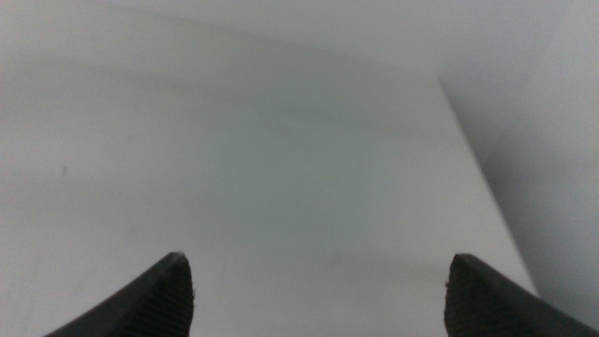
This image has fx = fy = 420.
### Please report the distance between the lens and point [45, 65]. Answer in centimeters. Just the number.
42.9

### Could you figure out which of point [521, 280] and point [26, 38] is farther away?
point [26, 38]

### Quick one: depth of point [577, 238] (centimeters)? Just the number.
48.7

### Camera-to-point [65, 190] range (centimeters)? Just the number.
31.4

### Answer this for the image: point [445, 227] closer to the camera than point [105, 63]? Answer yes or no.
yes

### Find the real distance, not the image one, between point [45, 65] and point [445, 227]. Answer in centimeters. Just the number.
42.1

